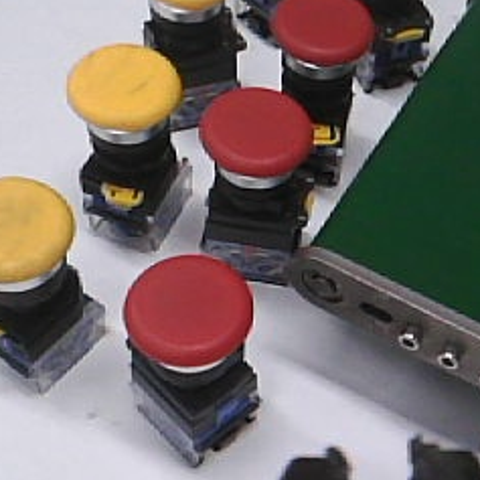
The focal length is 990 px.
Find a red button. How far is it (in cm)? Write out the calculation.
Location: (187, 308)
Endpoints: (124, 311), (252, 311)
Apparent size = 252 - 124 = 128 px
Actual size ≈ 3.7 cm
Depth = focal length * actual size / apparent size = 990 * 3.7 / 128 = 28.6 cm
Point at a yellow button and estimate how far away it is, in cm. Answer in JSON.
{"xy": [7, 231], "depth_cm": 30.1}
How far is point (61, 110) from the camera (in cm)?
42.7
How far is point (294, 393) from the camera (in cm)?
36.9
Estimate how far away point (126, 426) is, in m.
0.354
